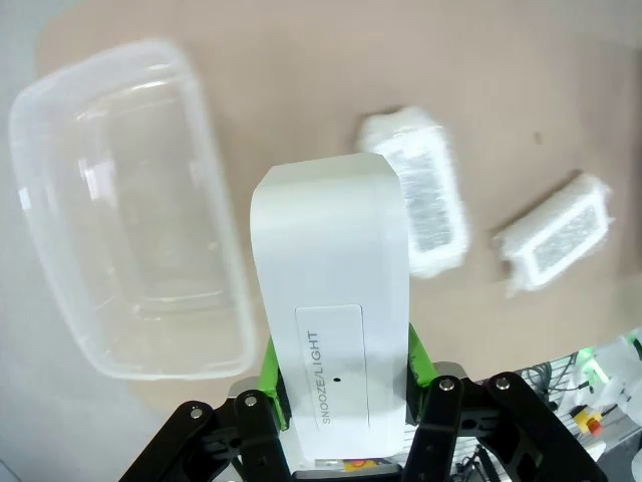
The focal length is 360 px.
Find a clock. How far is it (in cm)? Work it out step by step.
Pixel: (331, 291)
Edges: (266, 313), (408, 302)
Apparent span = sqrt((408 - 266)^2 + (313 - 302)^2) = 142 px
Physical span ≈ 4.4 cm
Distance from the camera = focal length * physical span / apparent span = 360 * 4.4 / 142 = 11.2 cm
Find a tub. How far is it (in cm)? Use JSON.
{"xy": [40, 232], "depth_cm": 28.9}
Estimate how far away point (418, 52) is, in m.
0.337
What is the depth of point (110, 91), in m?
0.331
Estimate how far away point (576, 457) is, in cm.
6.4
